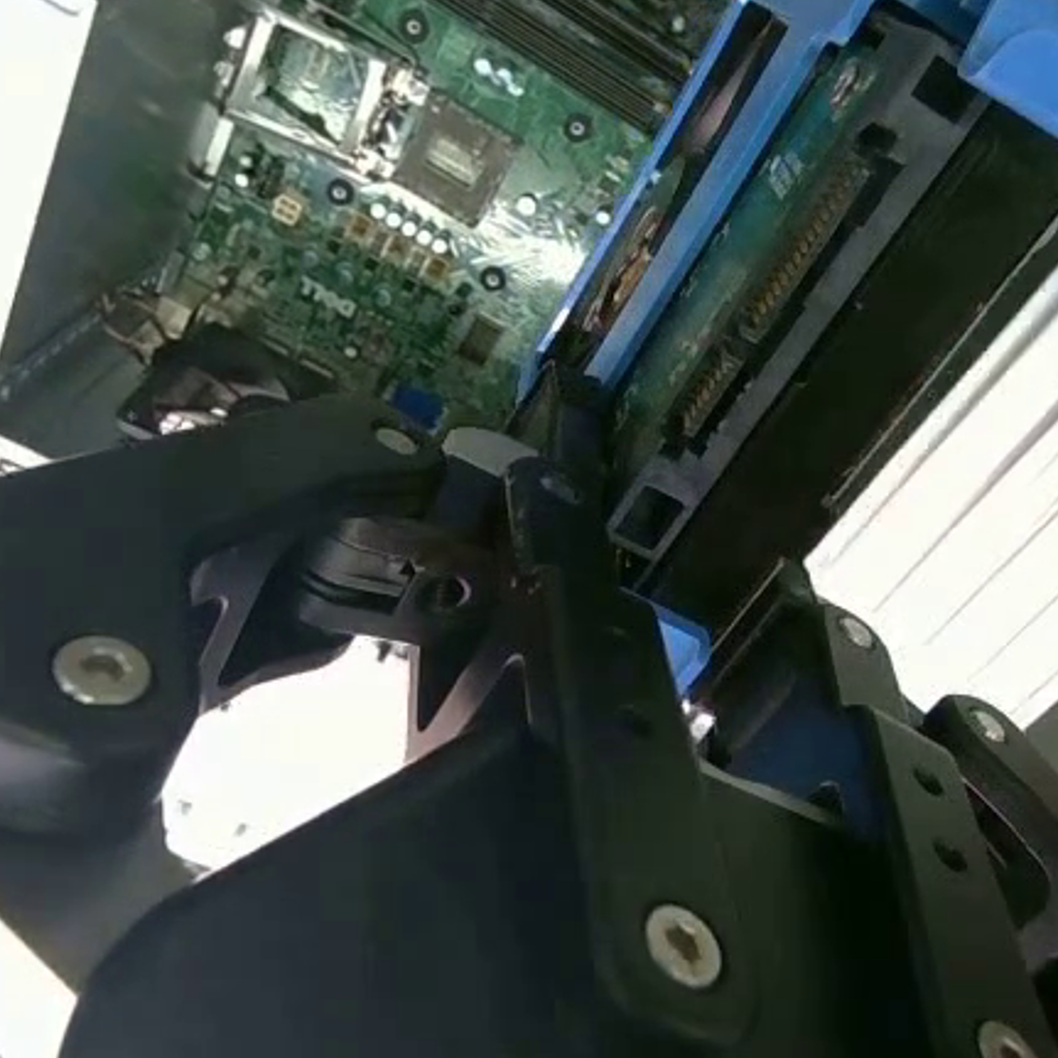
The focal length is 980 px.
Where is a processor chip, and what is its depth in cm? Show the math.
Location: (455, 160)
Edge pixels: (429, 203), (479, 118)
Size in the image = sqrt((479 - 429)^2 + (203 - 118)^2) = 99 px
Physical size ≈ 4.1 cm
Depth = focal length * physical size / size in the image = 980 * 4.1 / 99 = 40.6 cm
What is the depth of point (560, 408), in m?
0.15
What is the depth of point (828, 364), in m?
0.12
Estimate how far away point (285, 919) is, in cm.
6.1
